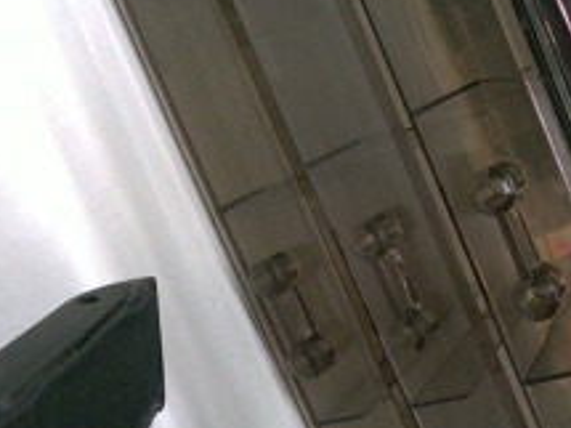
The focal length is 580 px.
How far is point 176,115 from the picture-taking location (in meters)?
0.175

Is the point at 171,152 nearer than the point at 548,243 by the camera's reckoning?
No

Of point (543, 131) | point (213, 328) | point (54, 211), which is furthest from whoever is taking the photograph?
point (213, 328)

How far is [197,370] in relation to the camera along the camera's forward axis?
6.13 inches

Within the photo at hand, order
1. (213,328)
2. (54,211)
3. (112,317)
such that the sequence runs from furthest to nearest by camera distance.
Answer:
1. (213,328)
2. (54,211)
3. (112,317)

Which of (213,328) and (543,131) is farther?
(213,328)

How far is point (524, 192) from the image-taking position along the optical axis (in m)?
0.126

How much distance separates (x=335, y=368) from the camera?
163 millimetres

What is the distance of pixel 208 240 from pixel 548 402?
10.3 cm

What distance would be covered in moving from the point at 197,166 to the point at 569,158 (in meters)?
0.102

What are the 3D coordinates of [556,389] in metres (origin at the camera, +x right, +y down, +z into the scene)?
(0.066, 0.043, 0.131)

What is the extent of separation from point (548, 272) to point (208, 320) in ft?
0.300

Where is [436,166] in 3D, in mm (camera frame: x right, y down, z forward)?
(36, -11, 136)

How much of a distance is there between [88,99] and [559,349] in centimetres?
13.4

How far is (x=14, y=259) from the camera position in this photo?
0.436 ft

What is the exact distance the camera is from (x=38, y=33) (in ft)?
0.514

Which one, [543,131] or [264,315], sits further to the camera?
[264,315]

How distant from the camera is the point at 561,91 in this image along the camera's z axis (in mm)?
118

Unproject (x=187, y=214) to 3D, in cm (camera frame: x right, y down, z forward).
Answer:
(-2.7, 0.0, 17.1)

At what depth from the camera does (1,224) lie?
0.438 ft

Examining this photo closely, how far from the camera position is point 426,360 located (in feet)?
0.482

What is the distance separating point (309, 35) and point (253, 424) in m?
0.105

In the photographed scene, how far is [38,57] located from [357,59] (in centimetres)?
7.8
